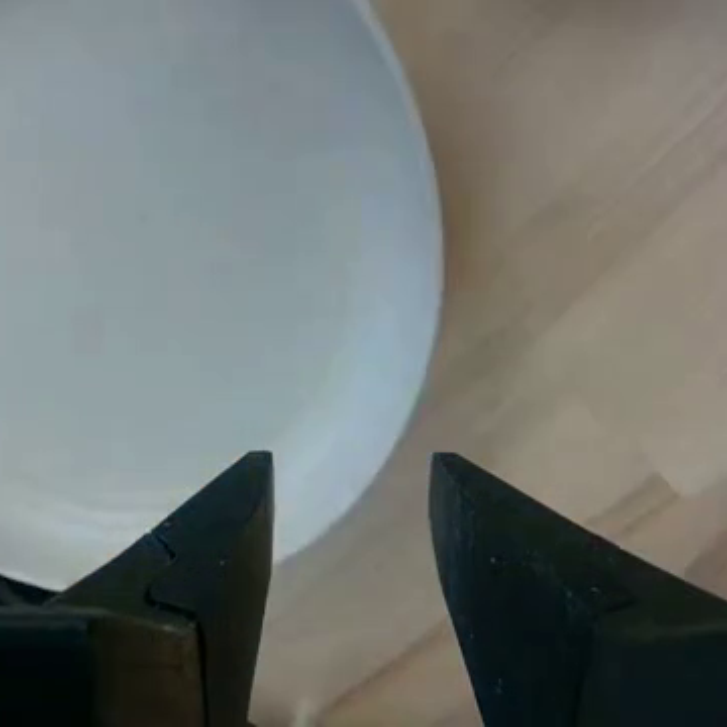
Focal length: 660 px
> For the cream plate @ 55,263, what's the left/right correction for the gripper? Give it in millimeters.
Should be 83 mm to the left.
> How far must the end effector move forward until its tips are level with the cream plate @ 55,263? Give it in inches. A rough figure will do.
I'd say 4 in.
